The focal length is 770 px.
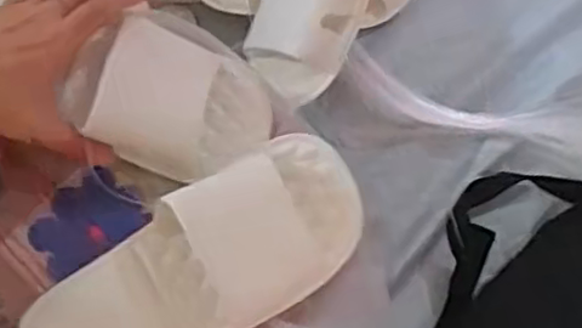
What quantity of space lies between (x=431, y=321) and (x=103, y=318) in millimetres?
342

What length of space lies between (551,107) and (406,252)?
204 millimetres

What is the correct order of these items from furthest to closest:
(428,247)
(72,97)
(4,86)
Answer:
(428,247)
(72,97)
(4,86)

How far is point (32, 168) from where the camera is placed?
526 mm

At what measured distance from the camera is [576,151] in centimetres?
75.5

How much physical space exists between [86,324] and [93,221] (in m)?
0.073

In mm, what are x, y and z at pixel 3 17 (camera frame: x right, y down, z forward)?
(-184, -93, 477)

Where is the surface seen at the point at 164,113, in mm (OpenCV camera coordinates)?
(-83, -33, 498)

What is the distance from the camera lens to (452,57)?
78.6 centimetres

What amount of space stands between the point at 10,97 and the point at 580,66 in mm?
568

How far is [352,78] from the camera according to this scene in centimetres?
76.3

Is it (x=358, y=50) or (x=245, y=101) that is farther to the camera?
(x=358, y=50)

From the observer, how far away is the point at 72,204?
1.694 feet

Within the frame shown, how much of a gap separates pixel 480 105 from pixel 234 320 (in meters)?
0.393

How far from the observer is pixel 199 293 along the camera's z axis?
47.8 cm

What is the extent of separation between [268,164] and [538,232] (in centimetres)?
33.5

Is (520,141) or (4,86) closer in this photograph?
(4,86)

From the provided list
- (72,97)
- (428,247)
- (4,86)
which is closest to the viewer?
(4,86)

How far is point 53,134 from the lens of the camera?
1.555 feet

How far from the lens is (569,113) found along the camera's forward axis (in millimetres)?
768

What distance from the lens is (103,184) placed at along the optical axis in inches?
20.62

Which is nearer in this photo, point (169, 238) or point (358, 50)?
point (169, 238)

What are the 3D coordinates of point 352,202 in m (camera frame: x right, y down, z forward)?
(0.039, 0.024, 0.503)
